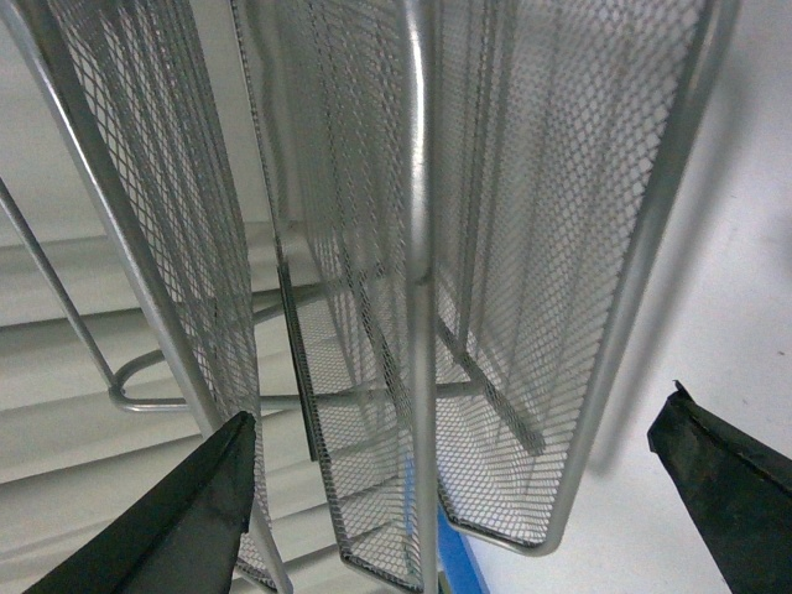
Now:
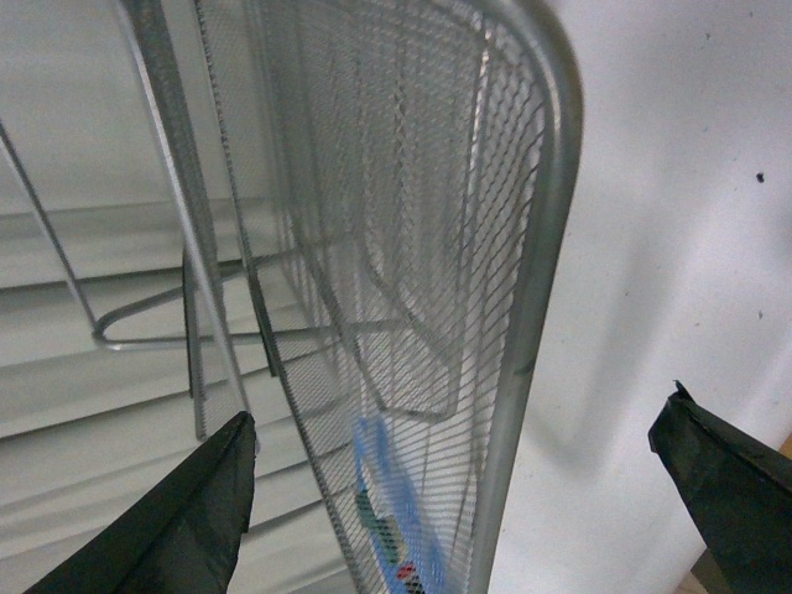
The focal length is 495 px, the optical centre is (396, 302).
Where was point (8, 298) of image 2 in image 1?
[7, 333]
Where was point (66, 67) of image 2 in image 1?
hidden
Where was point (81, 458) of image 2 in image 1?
[86, 505]
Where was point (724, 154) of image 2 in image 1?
out of view
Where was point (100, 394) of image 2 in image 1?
[110, 438]
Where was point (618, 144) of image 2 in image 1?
out of view
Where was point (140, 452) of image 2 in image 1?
hidden
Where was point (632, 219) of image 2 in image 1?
out of view
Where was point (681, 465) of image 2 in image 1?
on the gripper
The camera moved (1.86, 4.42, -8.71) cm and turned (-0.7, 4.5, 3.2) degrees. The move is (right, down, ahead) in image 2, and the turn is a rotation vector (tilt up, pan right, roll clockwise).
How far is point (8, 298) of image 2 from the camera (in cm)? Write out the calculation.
Same point in image 1: (7, 333)
Lens distortion: small
With the camera's turn undone = (7, 333) rotated by (0.7, -4.5, -3.2) degrees = (-57, 353)
Parallax in x = -57 − 8 = -65 px
Pixels from centre = -57 − 396 = -453 px
Depth = (focal length × move right − pixels from centre × move ahead) ÷ parallax = (495 × 1.86 − (-453) × (-8.71)) ÷ (-65) = (920.7 − 3945.63) ÷ (-65) = -3024.93 ÷ (-65) = 46.5 cm
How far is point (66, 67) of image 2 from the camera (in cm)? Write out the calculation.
Same point in image 1: hidden, so can't triangulate
Depth by eye ≈ 39.4 cm
